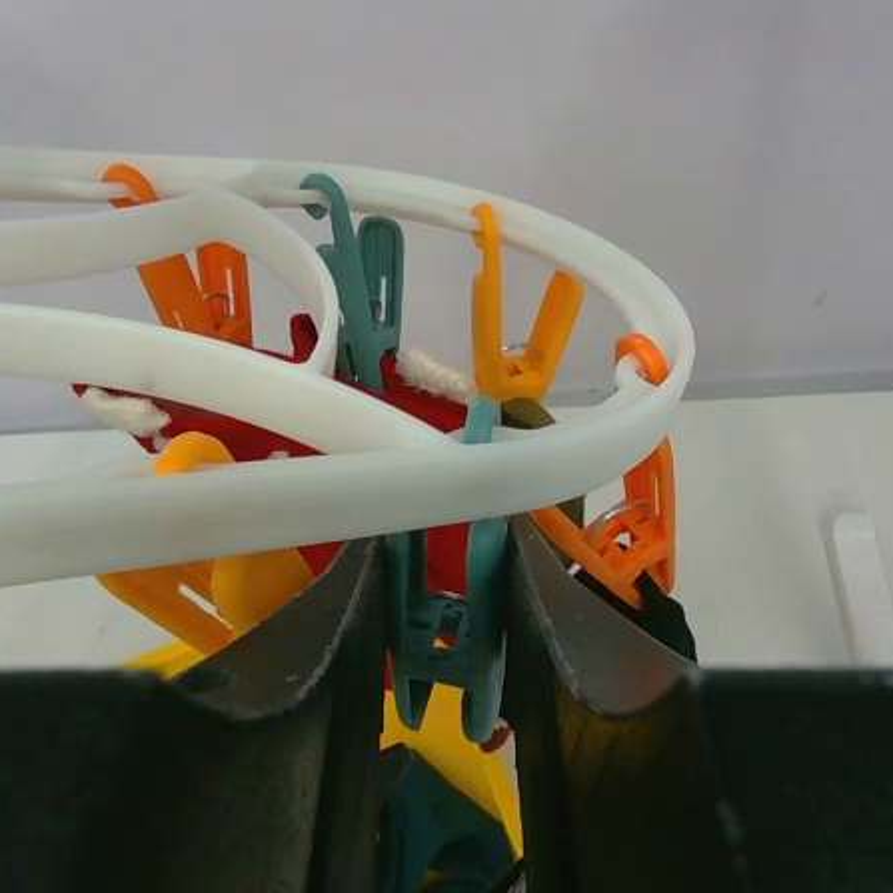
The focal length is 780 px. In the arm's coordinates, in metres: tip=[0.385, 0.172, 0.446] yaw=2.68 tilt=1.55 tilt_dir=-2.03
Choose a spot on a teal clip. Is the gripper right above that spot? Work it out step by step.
Teal clip: pixel (456, 624)
Going straight down, the gripper lands at: (446, 524)
Gap right in the picture ≈ 0.002 m
Gap up in the picture ≈ -0.020 m
Picture right, in the arm's axes = (cos(yaw), sin(yaw)) = (cos(2.68), sin(2.68)) = (-0.895, 0.445)
Picture up, in the arm's axes = (-sin(yaw), cos(yaw)) = (-0.445, -0.895)
Move = gap right · picture right + gap up · picture up = 0.002 · (-0.895, 0.445) + (-0.020) · (-0.445, -0.895) = (0.007, 0.019) m
New position = tip + move = (0.385, 0.172) + (0.007, 0.019) = (0.392, 0.191) m
Distance to move = √(0.007² + 0.019²) = 0.02025 m
Lined up (within 0.02 m)? 0.02025 ≥ 0.02, so no
